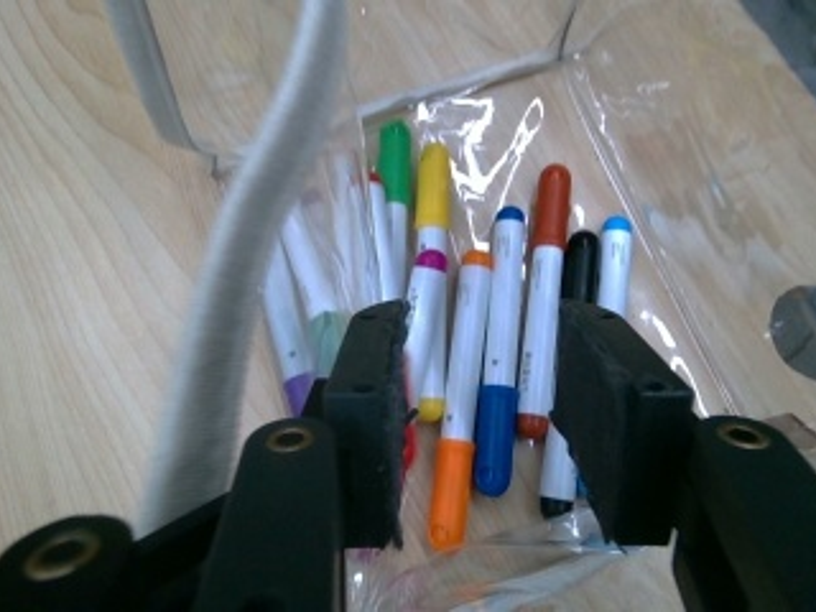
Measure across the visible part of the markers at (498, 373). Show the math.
Physical span ≈ 13.2 cm
Endpoints: (490, 496), (511, 208)
Span in the image = √((511 − 490)² + (496 − 208)²) = 289 px
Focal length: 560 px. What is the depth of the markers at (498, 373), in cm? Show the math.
Distance = focal length × physical span / span in the image = 560 × 13.2 / 289 = 25.6 cm
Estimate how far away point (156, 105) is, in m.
0.184
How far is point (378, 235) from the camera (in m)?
0.261
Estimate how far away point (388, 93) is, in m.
0.298
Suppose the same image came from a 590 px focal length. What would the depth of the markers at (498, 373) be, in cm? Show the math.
Distance = focal length × physical span / span in the image = 590 × 13.2 / 289 = 26.9 cm
